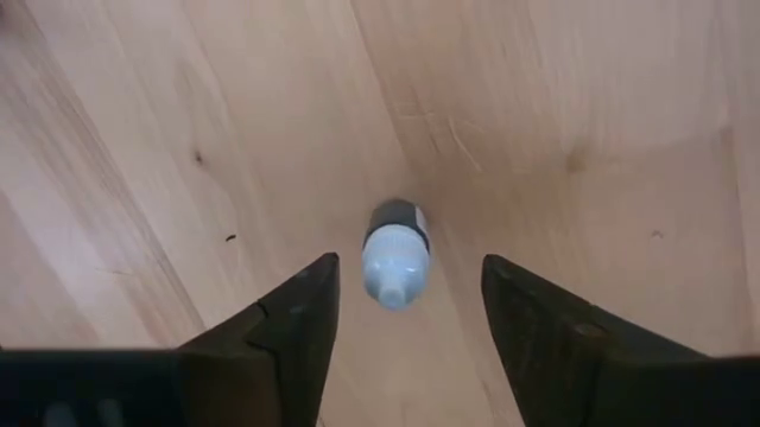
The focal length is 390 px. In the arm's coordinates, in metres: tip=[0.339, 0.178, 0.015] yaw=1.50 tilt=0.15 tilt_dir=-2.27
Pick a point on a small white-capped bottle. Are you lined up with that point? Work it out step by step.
Small white-capped bottle: at (397, 243)
Going straight down, the gripper lands at: (418, 279)
Offset right in the picture ≈ -0.005 m
Offset up in the picture ≈ 0.015 m
Picture right, in the arm's axes = (cos(yaw), sin(yaw)) = (cos(1.50), sin(1.50)) = (0.071, 0.997)
Picture up, in the arm's axes = (-sin(yaw), cos(yaw)) = (-0.997, 0.071)
Move = offset right * picture right + offset up * picture up = -0.005 * (0.071, 0.997) + 0.015 * (-0.997, 0.071) = (-0.015, -0.004) m
New position = tip + move = (0.339, 0.178) + (-0.015, -0.004) = (0.324, 0.174) m
Length of the move = sqrt((-0.015)^2 + (-0.004)^2) = 0.016 m
Lined up (within 0.02 m)? 0.016 < 0.02, so yes
